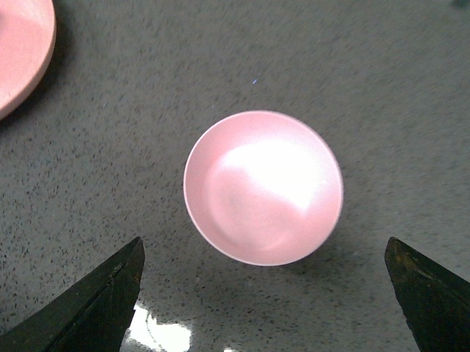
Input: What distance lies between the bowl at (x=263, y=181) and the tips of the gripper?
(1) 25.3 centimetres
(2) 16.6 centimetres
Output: 2
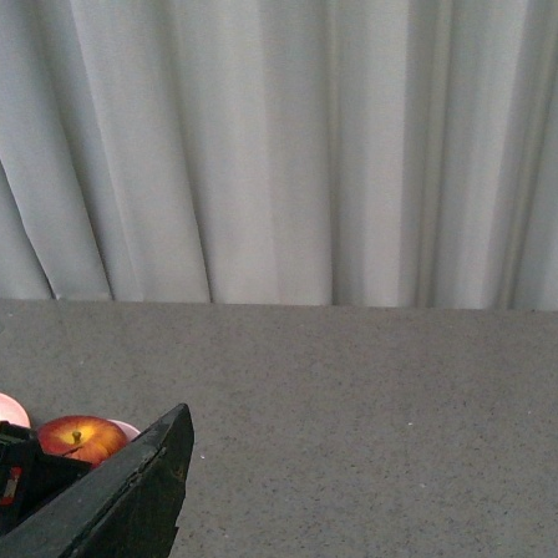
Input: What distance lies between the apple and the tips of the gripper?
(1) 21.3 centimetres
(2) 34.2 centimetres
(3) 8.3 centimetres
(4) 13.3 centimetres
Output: 2
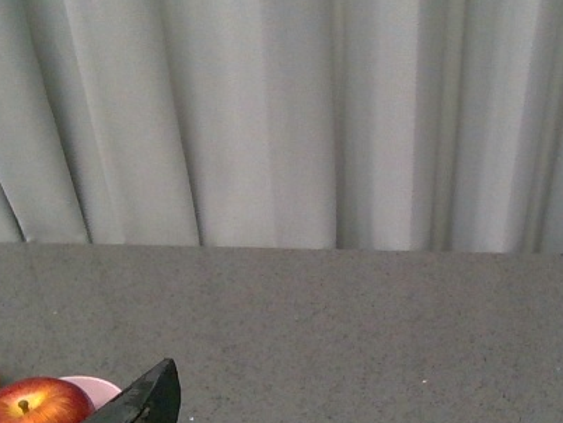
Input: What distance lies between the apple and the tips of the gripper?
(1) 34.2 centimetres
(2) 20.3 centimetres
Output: 1
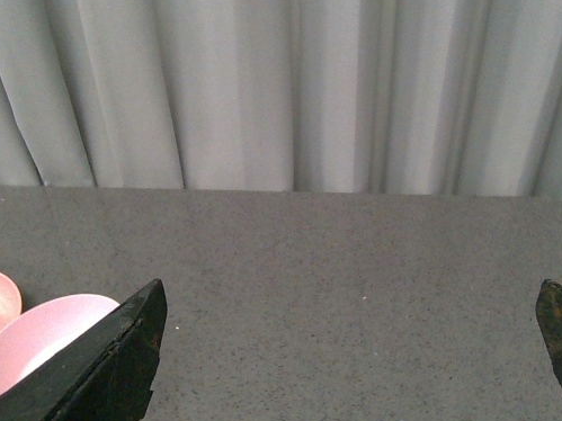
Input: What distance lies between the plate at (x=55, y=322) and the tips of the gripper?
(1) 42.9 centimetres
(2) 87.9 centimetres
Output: 1
